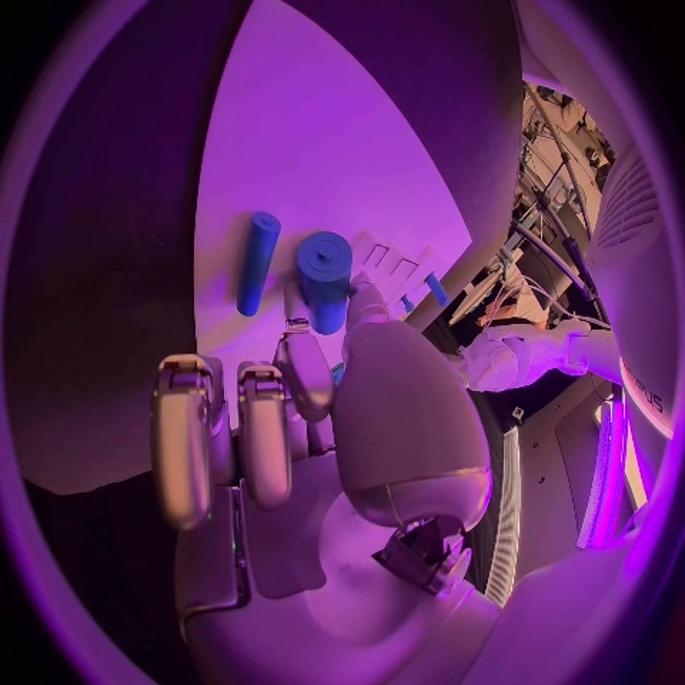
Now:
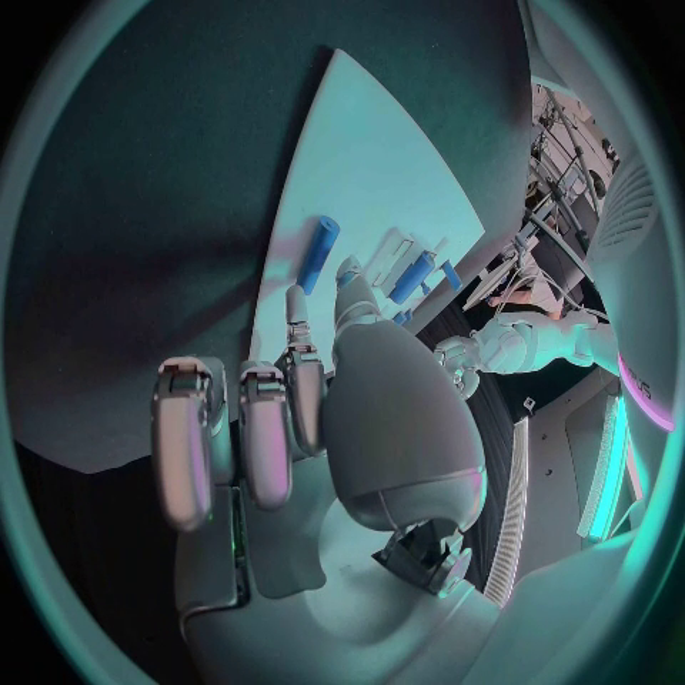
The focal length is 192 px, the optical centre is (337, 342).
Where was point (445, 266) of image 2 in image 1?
[430, 279]
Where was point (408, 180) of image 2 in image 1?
[378, 167]
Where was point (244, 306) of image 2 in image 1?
[179, 329]
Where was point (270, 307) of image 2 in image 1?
[211, 333]
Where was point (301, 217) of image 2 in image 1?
[229, 215]
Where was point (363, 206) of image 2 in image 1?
[316, 199]
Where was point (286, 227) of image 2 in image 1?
[210, 230]
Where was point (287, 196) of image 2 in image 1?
[205, 187]
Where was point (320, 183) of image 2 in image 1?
[249, 167]
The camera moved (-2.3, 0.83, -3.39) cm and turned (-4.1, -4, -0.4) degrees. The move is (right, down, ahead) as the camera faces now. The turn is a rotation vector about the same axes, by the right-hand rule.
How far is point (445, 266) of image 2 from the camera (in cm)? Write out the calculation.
Same point in image 1: (430, 279)
Lens distortion: too large to triangulate
Depth ≈ 27.1 cm
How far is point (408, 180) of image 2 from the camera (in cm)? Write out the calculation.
Same point in image 1: (378, 167)
Lens distortion: too large to triangulate
Depth ≈ 12.3 cm
